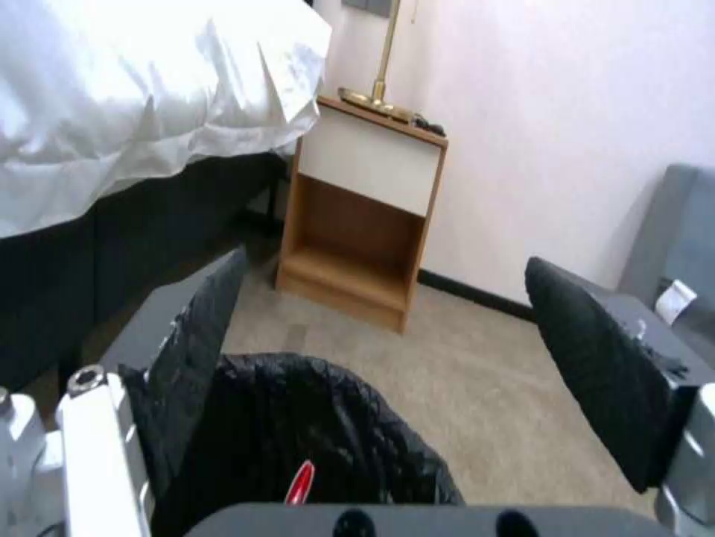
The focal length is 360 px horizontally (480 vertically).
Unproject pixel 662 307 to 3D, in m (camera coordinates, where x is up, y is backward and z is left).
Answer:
(-0.101, -1.107, -0.941)

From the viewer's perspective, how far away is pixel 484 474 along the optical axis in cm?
72.4

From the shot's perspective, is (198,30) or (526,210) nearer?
(198,30)

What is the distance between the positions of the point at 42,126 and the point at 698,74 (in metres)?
1.717

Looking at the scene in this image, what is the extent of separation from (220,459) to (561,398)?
1008 millimetres

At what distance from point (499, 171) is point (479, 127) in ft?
0.469

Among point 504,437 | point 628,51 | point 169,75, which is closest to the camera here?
point 169,75

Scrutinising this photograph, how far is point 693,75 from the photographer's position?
121.5cm

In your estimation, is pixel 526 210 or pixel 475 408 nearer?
pixel 475 408

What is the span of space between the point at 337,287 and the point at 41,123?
845 millimetres

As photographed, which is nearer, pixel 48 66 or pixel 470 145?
pixel 48 66

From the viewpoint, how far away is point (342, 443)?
1.171 ft

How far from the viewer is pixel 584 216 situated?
4.398ft

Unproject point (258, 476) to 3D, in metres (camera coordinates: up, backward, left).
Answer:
(-0.163, -0.369, 0.101)

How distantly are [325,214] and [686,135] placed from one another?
127.5cm

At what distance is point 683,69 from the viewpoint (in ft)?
3.984

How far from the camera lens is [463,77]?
50.51 inches

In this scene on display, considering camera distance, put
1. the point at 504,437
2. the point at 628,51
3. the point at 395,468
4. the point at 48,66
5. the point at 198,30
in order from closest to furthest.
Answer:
the point at 48,66, the point at 395,468, the point at 198,30, the point at 504,437, the point at 628,51

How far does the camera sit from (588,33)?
4.011 ft

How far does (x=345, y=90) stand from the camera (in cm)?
102.0

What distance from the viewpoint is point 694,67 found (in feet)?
3.970

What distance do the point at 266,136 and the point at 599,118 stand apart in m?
1.189

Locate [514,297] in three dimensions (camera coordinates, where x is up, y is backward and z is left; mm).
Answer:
(-97, -1424, -620)
